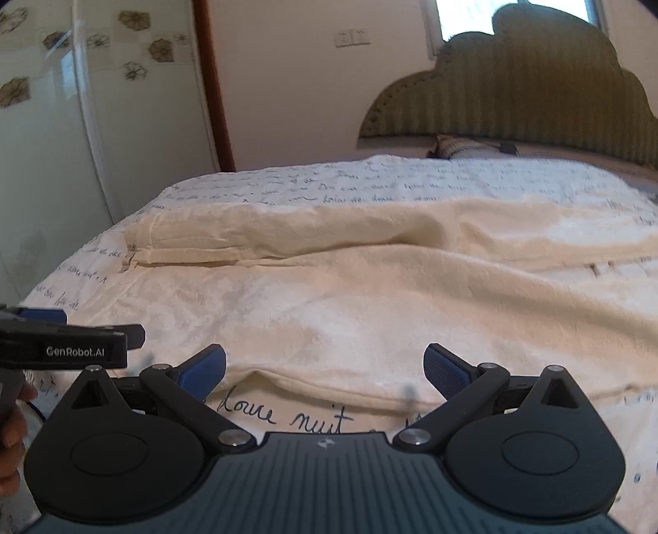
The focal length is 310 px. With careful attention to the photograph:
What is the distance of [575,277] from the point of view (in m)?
0.24

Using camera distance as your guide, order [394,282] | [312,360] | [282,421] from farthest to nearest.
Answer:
[394,282], [312,360], [282,421]

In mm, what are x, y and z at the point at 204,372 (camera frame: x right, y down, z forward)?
(-48, 37, 110)

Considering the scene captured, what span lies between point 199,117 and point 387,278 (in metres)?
1.57

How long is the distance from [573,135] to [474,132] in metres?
0.58

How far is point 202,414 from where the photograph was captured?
6.5 cm

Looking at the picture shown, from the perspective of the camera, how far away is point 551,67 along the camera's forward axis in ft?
3.00

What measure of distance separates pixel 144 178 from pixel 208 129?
57.9 cm

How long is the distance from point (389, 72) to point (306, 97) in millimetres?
438

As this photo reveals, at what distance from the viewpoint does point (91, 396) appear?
6.7 centimetres

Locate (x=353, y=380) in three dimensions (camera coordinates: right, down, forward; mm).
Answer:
(16, 62, 178)

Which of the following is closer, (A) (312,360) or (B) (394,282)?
(A) (312,360)

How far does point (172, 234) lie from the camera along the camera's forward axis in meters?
0.36

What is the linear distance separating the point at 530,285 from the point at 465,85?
1.36 m

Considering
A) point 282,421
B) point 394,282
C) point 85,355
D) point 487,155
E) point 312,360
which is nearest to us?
point 85,355

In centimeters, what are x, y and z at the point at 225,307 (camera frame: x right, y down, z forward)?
(-9.2, 2.7, 26.7)

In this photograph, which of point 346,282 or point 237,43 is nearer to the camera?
point 346,282

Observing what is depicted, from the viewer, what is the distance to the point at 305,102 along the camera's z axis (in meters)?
1.38

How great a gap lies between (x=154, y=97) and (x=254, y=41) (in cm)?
62.5

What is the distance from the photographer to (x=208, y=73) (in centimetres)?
131.9

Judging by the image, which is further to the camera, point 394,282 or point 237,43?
point 237,43

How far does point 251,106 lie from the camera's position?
4.717ft

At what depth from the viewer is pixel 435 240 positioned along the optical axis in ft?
0.91
